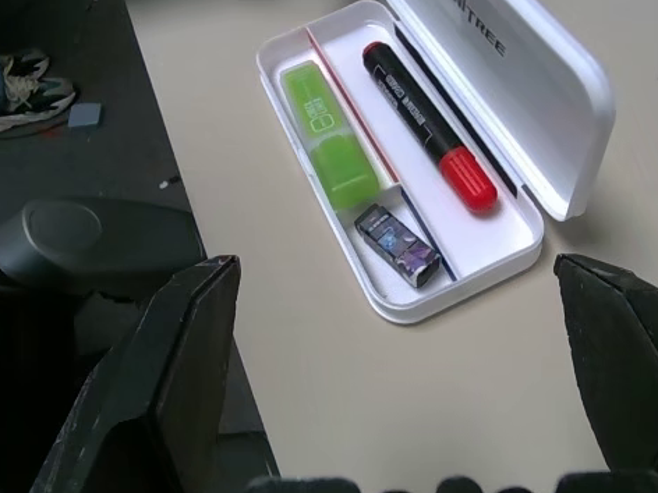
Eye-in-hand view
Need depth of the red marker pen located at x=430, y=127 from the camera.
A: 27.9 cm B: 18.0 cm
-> A
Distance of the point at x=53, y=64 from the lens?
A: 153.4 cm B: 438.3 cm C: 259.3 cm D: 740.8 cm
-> A
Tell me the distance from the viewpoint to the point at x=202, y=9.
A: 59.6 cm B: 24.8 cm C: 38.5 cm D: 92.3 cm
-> C
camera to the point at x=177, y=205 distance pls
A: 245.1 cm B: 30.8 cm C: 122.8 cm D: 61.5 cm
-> C
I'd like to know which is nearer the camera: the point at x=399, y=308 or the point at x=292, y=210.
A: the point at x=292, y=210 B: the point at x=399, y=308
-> B
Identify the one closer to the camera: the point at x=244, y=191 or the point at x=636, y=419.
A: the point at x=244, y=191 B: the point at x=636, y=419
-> B
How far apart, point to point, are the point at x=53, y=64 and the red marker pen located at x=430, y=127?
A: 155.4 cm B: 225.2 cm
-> A
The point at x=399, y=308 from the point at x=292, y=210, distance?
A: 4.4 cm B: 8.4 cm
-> B
